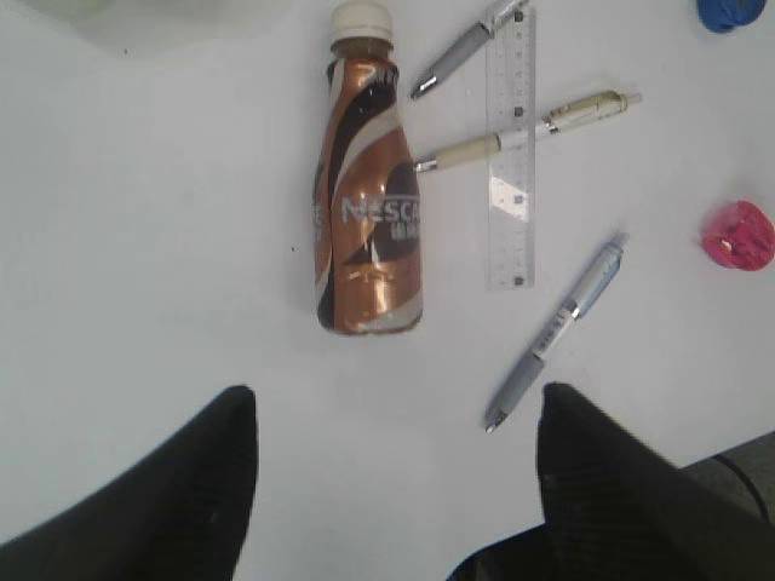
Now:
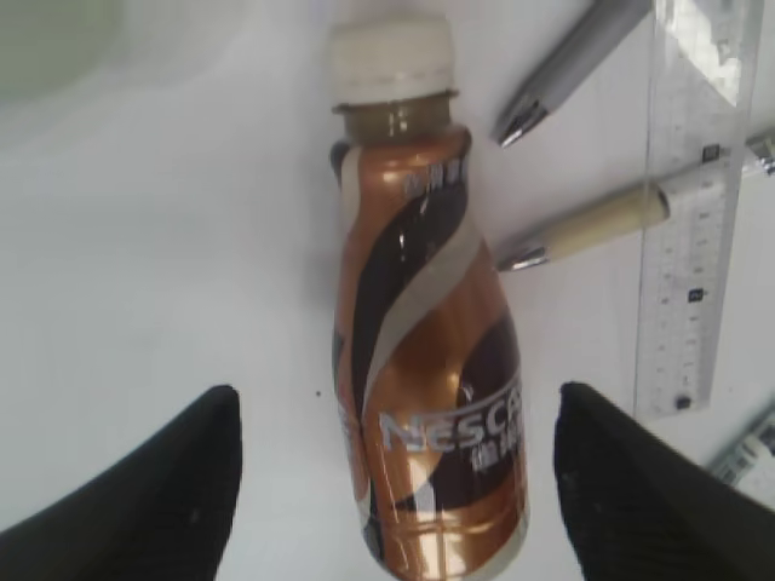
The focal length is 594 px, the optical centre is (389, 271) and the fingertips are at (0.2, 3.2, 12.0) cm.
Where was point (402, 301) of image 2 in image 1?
[360, 135]
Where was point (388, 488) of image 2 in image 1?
[343, 249]
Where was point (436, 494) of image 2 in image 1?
[371, 250]
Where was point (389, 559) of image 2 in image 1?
[337, 315]
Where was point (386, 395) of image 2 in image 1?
[347, 186]
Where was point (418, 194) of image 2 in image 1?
[372, 81]
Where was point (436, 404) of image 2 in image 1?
[373, 191]
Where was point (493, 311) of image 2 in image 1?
[405, 157]
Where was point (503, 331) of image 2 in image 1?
[409, 168]
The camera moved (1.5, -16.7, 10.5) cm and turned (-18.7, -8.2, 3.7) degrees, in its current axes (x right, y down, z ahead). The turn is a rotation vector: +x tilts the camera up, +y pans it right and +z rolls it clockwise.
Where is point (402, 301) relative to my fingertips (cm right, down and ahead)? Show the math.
In image 1: (360, 135)
Lens distortion: small
With the camera's turn undone = (360, 135) rotated by (18.7, 8.2, -3.7) degrees = (431, -96)
Shift in y = -96 − 301 = -397 px
Pixels from centre = -96 − 271 = -367 px
Depth = (focal length × move down − pixels from centre × move ahead) / shift = (594 × (-16.7) − (-367) × 10.5) / (-397) = (-9919.8 − (-3853.5)) / (-397) = -6066.3 / (-397) = 15.3 cm
Right of the camera = (x − centre x) × depth / focal length = (402 − 389) × 15.3 / 594 = 0.3 cm
Down from the camera = (y − centre y) × depth / focal length = (301 − 271) × 15.3 / 594 = 0.8 cm
Offset = (right, down, depth) − fingertips = (0.3, 0.8, 15.3) − (0.2, 3.2, 12.0) = (0.1, -2.4, 3.3) cm
Would closing now pinch that exact spot? no
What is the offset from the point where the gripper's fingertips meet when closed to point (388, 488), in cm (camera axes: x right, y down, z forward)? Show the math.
In image 1: (343, 249)
Lens distortion: small
With the camera's turn undone = (343, 249) rotated by (18.7, 8.2, -3.7) degrees = (421, 46)
Shift in y = 46 − 488 = -442 px
Pixels from centre = 46 − 271 = -225 px
Depth = (focal length × move down − pixels from centre × move ahead) / shift = (594 × (-16.7) − (-225) × 10.5) / (-442) = (-9919.8 − (-2362.5)) / (-442) = -7557.3 / (-442) = 17.1 cm
Right of the camera = (x − centre x) × depth / focal length = (388 − 389) × 17.1 / 594 = 0.0 cm
Down from the camera = (y − centre y) × depth / focal length = (488 − 271) × 17.1 / 594 = 6.2 cm
Offset = (right, down, depth) − fingertips = (0.0, 6.2, 17.1) − (0.2, 3.2, 12.0) = (-0.2, 3.0, 5.1) cm
Would closing now pinch that exact spot? no
